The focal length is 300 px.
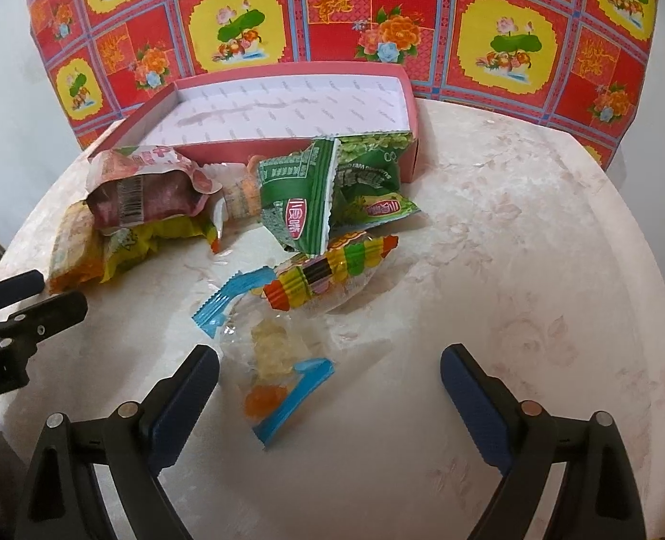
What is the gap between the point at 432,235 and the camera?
0.158 m

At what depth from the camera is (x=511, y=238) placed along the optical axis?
0.154m

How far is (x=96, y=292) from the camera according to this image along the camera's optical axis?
143 mm

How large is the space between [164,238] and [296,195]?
4.25 inches

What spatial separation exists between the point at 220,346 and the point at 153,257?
0.263ft

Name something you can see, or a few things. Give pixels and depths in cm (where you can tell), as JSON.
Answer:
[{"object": "clear candy bag", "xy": [277, 351]}, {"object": "pink box", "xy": [282, 107], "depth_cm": 25.7}]

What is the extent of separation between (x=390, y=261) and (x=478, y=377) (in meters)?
0.079

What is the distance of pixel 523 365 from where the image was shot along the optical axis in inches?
4.40

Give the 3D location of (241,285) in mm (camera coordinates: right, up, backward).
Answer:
(-37, -6, -115)

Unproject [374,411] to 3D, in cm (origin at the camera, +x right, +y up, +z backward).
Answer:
(1.7, -5.7, -10.8)

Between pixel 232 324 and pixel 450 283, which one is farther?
pixel 450 283

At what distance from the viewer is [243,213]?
159 mm

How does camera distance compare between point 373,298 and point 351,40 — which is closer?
point 373,298

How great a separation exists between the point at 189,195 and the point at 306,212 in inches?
2.79

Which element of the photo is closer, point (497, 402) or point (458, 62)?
point (497, 402)

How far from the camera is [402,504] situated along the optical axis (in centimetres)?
8.4

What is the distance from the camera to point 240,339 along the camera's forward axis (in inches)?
4.53

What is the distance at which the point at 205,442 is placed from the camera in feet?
0.329
